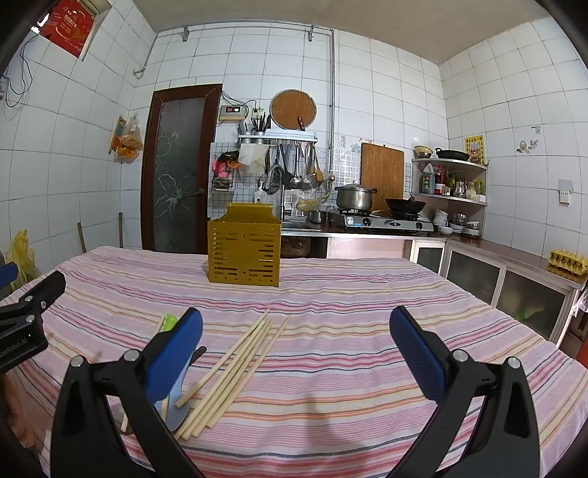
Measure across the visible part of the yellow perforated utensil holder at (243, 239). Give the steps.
Actual span ≈ 15.1 cm
Edge pixels: (207, 242), (280, 245)
Span in pixels = √((280 − 207)² + (245 − 242)²) = 73 px
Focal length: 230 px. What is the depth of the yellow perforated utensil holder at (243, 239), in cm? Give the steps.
Depth = focal length × actual span / span in pixels = 230 × 15.1 / 73 = 47.6 cm
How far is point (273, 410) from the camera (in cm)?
16.2
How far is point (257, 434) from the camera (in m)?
0.134
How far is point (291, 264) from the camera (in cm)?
58.5
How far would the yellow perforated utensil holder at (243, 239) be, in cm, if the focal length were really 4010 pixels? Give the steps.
Depth = focal length × actual span / span in pixels = 4010 × 15.1 / 73 = 829.5 cm
